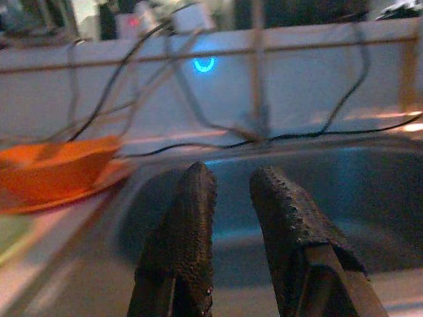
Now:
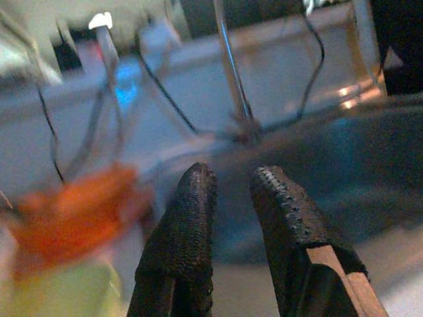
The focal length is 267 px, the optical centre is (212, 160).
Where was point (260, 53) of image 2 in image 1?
[294, 56]
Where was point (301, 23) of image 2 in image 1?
[351, 32]
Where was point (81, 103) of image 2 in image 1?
[103, 69]
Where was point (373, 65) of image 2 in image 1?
[421, 96]
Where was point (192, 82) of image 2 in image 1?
[214, 71]
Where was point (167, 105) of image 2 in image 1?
[183, 89]
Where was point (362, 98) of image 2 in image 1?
[402, 130]
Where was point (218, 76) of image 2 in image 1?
[242, 71]
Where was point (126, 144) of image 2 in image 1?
[137, 117]
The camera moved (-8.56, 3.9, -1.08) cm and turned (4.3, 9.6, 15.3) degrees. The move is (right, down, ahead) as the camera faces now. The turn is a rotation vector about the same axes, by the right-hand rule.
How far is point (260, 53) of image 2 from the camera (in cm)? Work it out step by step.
Match in image 1: (294, 56)
Lens distortion: small
Without the rotation = (294, 56) rotated by (-4.3, -9.6, -15.3) degrees = (220, 70)
Disparity in x = 220 - 260 = -40 px
Pixels from centre = 220 - 212 = 8 px
Depth = (focal length * move right - pixels from centre * move ahead) / disparity = (267 * (-8.56) - 8 * (-1.08)) / (-40) = (-2285.52 - (-8.64)) / (-40) = -2276.88 / (-40) = 56.9 cm
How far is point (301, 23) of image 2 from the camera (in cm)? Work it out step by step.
Match in image 1: (351, 32)
Lens distortion: small
Without the rotation = (351, 32) rotated by (-4.3, -9.6, -15.3) degrees = (263, 39)
Disparity in x = 263 - 301 = -38 px
Pixels from centre = 263 - 212 = 51 px
Depth = (focal length * move right - pixels from centre * move ahead) / disparity = (267 * (-8.56) - 51 * (-1.08)) / (-38) = (-2285.52 - (-55.08)) / (-38) = -2230.44 / (-38) = 58.7 cm
